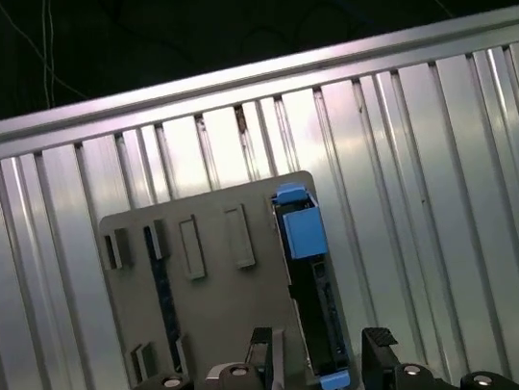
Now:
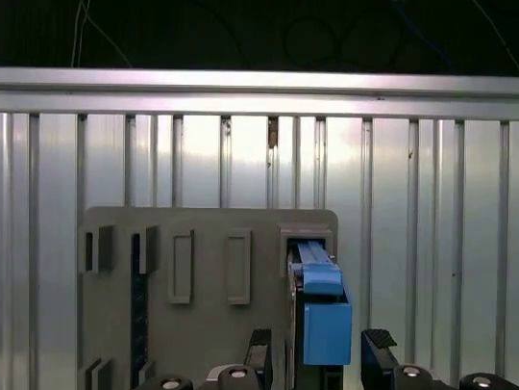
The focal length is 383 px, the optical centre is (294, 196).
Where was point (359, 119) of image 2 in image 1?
[310, 90]
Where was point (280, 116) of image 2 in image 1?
[243, 103]
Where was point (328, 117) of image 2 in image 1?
[283, 94]
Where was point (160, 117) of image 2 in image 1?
[143, 129]
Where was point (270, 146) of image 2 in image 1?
[241, 131]
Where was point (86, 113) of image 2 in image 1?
[80, 141]
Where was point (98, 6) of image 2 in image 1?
[62, 65]
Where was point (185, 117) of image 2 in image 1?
[164, 123]
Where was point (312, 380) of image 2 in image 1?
[304, 272]
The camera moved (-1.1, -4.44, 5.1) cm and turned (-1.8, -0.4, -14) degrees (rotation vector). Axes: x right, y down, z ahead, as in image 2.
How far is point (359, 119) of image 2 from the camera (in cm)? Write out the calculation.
In image 1: (310, 90)
Lens distortion: small
Without the rotation = (310, 90) rotated by (1.8, 0.4, 14) degrees = (340, 84)
Parallax in y = 84 − 119 = -35 px
Pixels from centre = 84 − 196 = -112 px
Depth = (focal length × move down − pixels from centre × move ahead) / parallax = (383 × (-4.44) − (-112) × 5.1) / (-35) = (-1700.52 − (-571.2)) / (-35) = -1129.32 / (-35) = 32.3 cm
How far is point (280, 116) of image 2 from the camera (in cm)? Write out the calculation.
In image 1: (243, 103)
Lens distortion: small
Without the rotation = (243, 103) rotated by (1.8, 0.4, 14) degrees = (271, 81)
Parallax in y = 81 − 116 = -35 px
Pixels from centre = 81 − 196 = -115 px
Depth = (focal length × move down − pixels from centre × move ahead) / parallax = (383 × (-4.44) − (-115) × 5.1) / (-35) = (-1700.52 − (-586.5)) / (-35) = -1114.02 / (-35) = 31.8 cm
